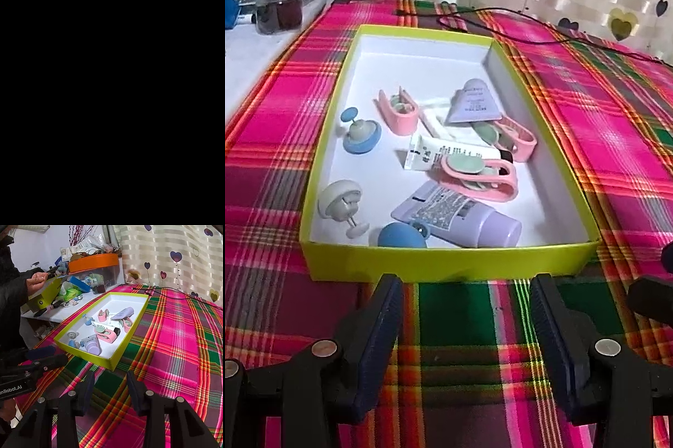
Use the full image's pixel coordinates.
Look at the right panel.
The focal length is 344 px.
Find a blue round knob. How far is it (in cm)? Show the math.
Pixel: (401, 236)
Edges: (379, 234), (423, 235)
Size in the image = √((423 − 379)² + (235 − 234)²) = 44 px
True size ≈ 2.1 cm
Depth = focal length × true size / size in the image = 344 × 2.1 / 44 = 16.4 cm
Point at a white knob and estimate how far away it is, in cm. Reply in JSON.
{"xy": [340, 201], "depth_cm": 17.3}
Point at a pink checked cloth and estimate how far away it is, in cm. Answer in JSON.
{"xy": [651, 156], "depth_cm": 32.1}
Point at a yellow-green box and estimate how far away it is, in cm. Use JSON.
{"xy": [451, 262], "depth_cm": 15.9}
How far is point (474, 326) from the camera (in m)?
0.162
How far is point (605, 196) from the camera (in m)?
0.255
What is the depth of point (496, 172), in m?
0.216
